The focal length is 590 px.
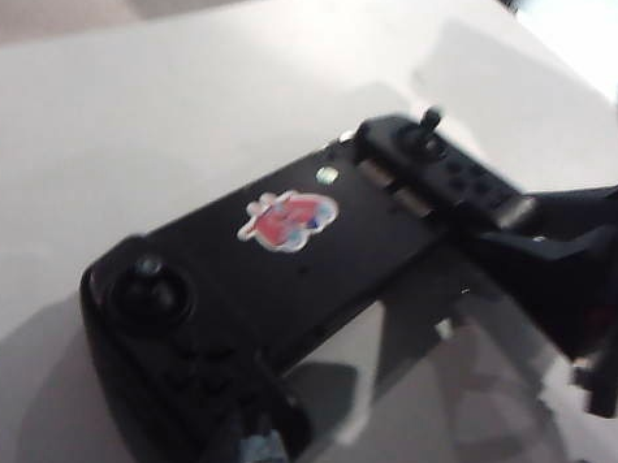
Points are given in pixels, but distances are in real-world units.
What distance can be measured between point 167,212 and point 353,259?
0.318ft

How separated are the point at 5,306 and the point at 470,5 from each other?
443 mm

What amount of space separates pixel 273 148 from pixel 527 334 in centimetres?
17.4

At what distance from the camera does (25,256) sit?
0.858 ft

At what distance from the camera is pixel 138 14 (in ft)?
4.782

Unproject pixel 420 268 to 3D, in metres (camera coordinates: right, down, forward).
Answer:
(0.061, 0.020, 0.325)

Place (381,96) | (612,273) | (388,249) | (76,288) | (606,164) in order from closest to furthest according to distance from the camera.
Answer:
(612,273) → (76,288) → (388,249) → (381,96) → (606,164)

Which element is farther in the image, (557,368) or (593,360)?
(557,368)

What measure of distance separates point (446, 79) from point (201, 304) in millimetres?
291

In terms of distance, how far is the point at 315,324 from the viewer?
0.255 metres

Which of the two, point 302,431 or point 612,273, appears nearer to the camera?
point 302,431

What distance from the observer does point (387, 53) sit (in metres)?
0.435

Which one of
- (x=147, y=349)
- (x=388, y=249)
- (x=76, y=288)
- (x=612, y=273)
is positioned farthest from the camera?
(x=388, y=249)

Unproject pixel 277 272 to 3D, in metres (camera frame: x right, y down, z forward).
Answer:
(-0.014, 0.018, 0.262)

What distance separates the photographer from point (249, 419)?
0.209 meters

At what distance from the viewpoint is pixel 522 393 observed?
30.0cm

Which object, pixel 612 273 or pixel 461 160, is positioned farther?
pixel 461 160

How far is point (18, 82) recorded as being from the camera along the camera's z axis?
317mm

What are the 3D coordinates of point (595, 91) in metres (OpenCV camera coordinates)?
(0.238, -0.117, 0.491)

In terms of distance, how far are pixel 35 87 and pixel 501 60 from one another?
34.9cm

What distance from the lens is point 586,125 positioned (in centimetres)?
45.8

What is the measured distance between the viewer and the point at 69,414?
9.09 inches

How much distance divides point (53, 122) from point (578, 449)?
30.9 cm
